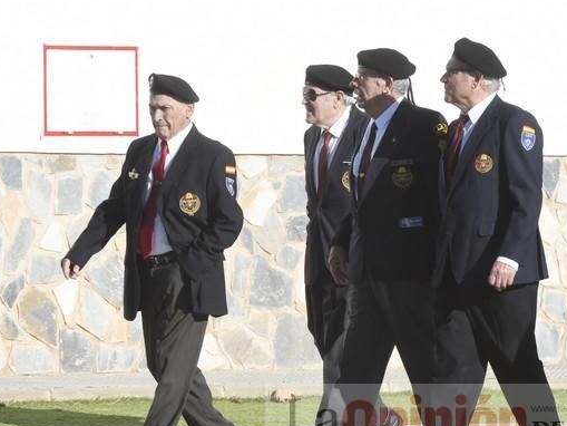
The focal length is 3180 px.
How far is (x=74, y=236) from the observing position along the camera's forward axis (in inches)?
941

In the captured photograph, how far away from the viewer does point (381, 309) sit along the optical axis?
14.8 metres

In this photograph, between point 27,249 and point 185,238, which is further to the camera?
point 27,249

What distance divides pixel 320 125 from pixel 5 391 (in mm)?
4203

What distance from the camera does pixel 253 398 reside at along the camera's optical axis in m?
21.6

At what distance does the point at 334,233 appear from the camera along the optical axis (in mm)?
16905

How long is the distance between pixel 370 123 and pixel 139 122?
8632 mm

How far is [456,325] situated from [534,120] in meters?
1.00

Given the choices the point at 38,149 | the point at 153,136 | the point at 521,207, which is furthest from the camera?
the point at 38,149

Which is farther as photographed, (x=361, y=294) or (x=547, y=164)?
(x=547, y=164)

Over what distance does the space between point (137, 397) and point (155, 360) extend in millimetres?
5655

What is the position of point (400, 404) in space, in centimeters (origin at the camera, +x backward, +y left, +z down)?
(-2137, -79, 129)

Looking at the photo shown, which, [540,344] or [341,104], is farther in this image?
[540,344]

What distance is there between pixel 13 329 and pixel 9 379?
635 millimetres

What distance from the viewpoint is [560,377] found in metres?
23.3

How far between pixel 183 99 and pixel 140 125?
7.59 m

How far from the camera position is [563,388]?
22.5 m

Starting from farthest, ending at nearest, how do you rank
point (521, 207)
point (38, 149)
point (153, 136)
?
point (38, 149)
point (153, 136)
point (521, 207)

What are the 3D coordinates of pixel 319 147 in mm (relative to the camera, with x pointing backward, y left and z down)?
(-17780, -200, -365)

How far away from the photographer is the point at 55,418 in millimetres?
19530

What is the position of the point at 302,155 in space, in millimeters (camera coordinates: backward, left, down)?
(-24421, -146, -441)

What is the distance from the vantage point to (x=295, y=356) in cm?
2466

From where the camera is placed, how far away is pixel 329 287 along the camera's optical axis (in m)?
17.3
